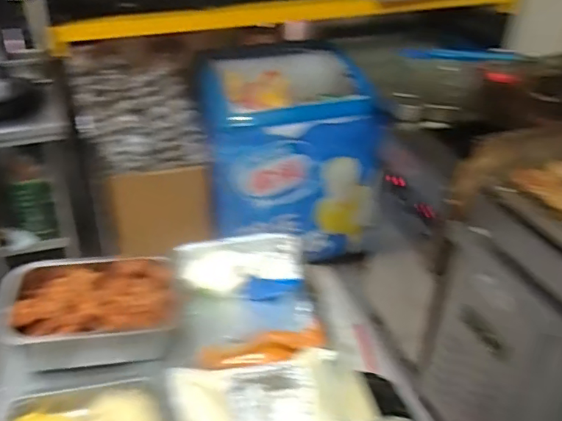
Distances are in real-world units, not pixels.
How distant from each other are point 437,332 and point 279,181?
0.713 meters

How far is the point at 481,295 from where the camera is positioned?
1.305 metres

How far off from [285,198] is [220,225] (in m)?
0.284

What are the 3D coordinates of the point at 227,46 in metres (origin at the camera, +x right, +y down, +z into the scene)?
(-0.233, -0.699, 2.182)

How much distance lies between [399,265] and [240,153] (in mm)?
626

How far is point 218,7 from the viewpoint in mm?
1721

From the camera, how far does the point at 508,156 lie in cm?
120.1

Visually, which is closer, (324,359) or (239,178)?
(324,359)

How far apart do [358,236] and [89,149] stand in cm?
107.2

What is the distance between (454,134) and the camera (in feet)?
5.352

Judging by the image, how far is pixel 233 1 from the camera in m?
1.719

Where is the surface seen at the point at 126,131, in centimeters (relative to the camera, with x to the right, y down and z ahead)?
(-54.7, -27.9, 176.9)

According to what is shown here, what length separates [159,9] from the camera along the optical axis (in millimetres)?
1633

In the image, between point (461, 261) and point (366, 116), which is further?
point (366, 116)

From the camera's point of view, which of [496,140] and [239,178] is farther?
[239,178]

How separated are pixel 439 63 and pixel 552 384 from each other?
111.9cm

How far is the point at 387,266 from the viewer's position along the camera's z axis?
171.9 centimetres

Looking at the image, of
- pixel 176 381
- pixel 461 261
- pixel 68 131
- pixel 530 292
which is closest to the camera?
pixel 176 381

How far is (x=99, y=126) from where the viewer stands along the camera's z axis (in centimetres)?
172.9

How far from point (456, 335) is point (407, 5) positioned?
1.058 meters

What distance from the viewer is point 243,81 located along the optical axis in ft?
5.744

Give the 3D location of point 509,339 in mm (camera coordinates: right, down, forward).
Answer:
(508, 290, 1241)

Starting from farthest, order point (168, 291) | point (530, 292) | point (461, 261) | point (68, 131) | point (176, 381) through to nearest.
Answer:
point (68, 131) → point (461, 261) → point (530, 292) → point (168, 291) → point (176, 381)
